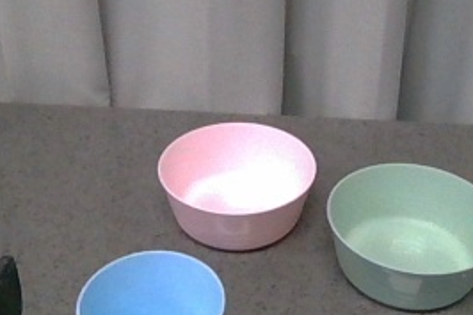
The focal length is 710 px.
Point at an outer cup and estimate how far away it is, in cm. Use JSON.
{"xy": [150, 312], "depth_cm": 41.0}
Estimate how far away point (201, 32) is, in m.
0.655
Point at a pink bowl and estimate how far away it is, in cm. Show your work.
Pixel: (235, 180)
Edges: (164, 186), (310, 186)
Size in the image = 310 - 164 = 146 px
True size ≈ 11.2 cm
Distance from the camera = focal length · true size / size in the image = 710 · 11.2 / 146 = 54.5 cm
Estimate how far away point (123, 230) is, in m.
0.539
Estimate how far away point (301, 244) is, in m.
0.523
